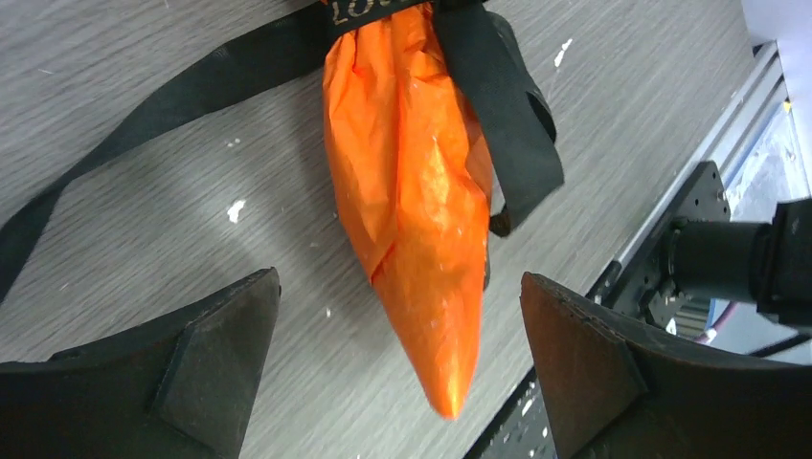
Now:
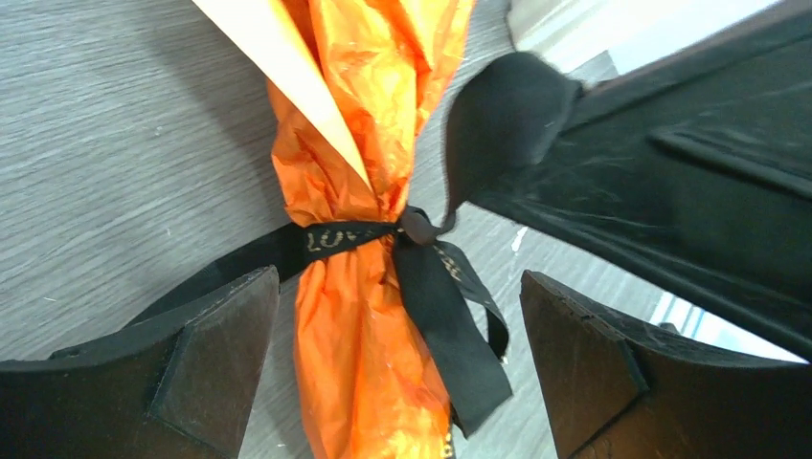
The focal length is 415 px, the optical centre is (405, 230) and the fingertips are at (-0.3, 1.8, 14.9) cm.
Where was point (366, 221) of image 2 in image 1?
out of view
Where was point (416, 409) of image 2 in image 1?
[460, 189]
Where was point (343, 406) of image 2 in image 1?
[383, 186]
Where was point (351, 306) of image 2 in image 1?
[387, 82]
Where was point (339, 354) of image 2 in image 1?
[376, 135]
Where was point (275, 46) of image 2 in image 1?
out of view
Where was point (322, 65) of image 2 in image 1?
out of view
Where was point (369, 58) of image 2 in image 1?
out of view
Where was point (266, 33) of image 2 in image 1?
out of view
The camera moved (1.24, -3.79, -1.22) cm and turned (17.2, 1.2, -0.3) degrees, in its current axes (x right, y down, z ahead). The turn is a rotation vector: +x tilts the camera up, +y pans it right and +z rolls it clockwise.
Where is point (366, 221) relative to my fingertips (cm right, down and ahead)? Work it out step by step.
Match in image 1: out of view, so can't triangulate
Depth by eye ≈ 18.1 cm
Right of the camera = (x − centre x) × depth / focal length = (366 − 405) × 18.1 / 415 = -1.7 cm
Down from the camera = (y − centre y) × depth / focal length = (221 − 230) × 18.1 / 415 = -0.4 cm
Offset = (right, down, depth) − fingertips = (-1.7, -0.4, 18.1) − (-0.3, 1.8, 14.9) = (-1.4, -2.2, 3.2) cm
Between the fingers? no
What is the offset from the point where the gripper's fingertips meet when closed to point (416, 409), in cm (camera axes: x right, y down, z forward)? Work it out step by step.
Match in image 1: (460, 189)
Lens distortion: small
Corrected for the turn = (460, 189) rotated by (-17.2, -1.2, 0.3) degrees = (452, 315)
Disparity in y = 315 − 409 = -94 px
Pixels from centre = 315 − 230 = 85 px
Depth = (focal length × move down − pixels from centre × move ahead) / disparity = (415 × (-3.79) − 85 × (-1.22)) / (-94) = (-1572.85 − (-103.7)) / (-94) = -1469.15 / (-94) = 15.6 cm
Right of the camera = (x − centre x) × depth / focal length = (416 − 405) × 15.6 / 415 = 0.4 cm
Down from the camera = (y − centre y) × depth / focal length = (409 − 230) × 15.6 / 415 = 6.7 cm
Offset = (right, down, depth) − fingertips = (0.4, 6.7, 15.6) − (-0.3, 1.8, 14.9) = (0.7, 4.9, 0.7) cm
Between the fingers? no
